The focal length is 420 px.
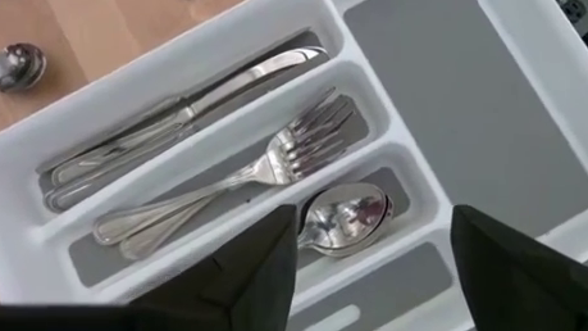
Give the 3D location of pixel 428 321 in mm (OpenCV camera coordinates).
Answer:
(88, 102, 267)

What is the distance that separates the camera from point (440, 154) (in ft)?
0.940

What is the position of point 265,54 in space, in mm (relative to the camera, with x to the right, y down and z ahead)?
(-20, -81, 306)

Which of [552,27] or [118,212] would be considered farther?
[118,212]

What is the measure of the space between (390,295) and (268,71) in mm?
178

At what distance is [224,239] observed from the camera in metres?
0.283

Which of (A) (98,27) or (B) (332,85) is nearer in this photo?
(B) (332,85)

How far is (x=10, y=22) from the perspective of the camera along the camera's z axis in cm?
34.4

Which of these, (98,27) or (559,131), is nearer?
(559,131)

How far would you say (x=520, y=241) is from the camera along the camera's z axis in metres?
0.083

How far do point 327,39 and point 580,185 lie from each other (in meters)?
0.206

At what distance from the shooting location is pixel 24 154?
11.80 inches

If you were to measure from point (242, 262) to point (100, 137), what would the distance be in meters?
0.272

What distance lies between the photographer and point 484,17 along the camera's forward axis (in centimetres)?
29.0

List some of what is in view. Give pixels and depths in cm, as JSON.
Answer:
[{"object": "spoon", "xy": [345, 216], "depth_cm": 26.2}, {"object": "white tray", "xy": [463, 85], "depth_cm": 28.8}]

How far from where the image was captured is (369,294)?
28.3cm

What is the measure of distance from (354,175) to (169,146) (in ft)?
0.430

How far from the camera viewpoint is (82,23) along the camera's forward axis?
1.104ft
